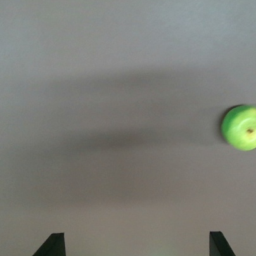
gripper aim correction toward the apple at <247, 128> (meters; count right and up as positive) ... 0.17, 0.06
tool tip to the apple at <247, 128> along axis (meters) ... 0.26
